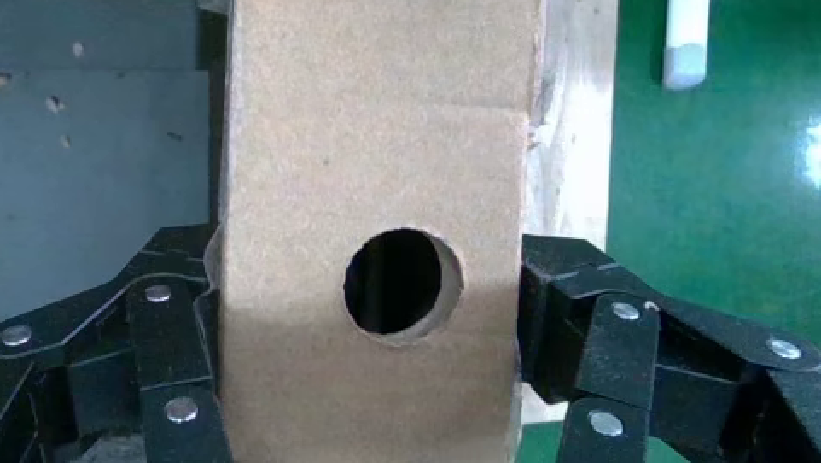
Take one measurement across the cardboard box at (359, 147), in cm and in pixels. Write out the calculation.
True span ≈ 5.0 cm
Edges: (225, 140), (525, 156)
Apparent span = √((525 - 225)² + (156 - 140)²) = 300 px
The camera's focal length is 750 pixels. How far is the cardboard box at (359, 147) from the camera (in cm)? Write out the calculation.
Distance = focal length · true span / apparent span = 750 · 5.0 / 300 = 12.5 cm
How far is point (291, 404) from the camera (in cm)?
12.5
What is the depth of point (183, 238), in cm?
13.8
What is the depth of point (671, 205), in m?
0.483
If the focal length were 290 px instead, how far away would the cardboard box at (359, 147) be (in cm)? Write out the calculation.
Distance = focal length · true span / apparent span = 290 · 5.0 / 300 = 4.8 cm
